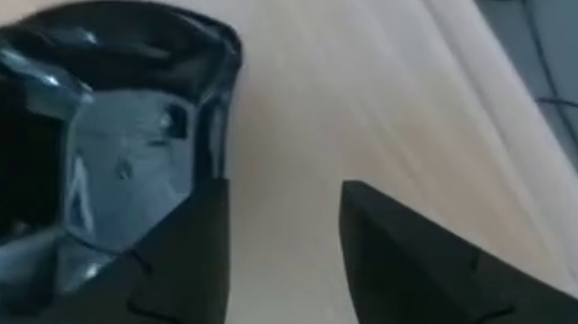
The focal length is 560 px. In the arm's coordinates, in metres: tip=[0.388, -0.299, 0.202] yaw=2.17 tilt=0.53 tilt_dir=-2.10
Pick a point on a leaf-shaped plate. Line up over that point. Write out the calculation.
Leaf-shaped plate: pixel (67, 157)
Spot straight below the gripper: (314, 197)
Offset right in the image ≈ -0.059 m
Offset up in the image ≈ 0.010 m
Image right, in the arm's axes = (cos(yaw), sin(yaw)) = (cos(2.17), sin(2.17)) = (-0.564, 0.826)
Image up, in the arm's axes = (-sin(yaw), cos(yaw)) = (-0.826, -0.564)
Move = offset right * image right + offset up * image up = -0.059 * (-0.564, 0.826) + 0.010 * (-0.826, -0.564) = (0.025, -0.054) m
Goal = tip + move = (0.388, -0.299) + (0.025, -0.054) = (0.413, -0.353) m
Distance to move = sqrt(0.025^2 + (-0.054)^2) = 0.060 m
Lined up before the move (within 0.02 m)? 0.060 >= 0.02, so no
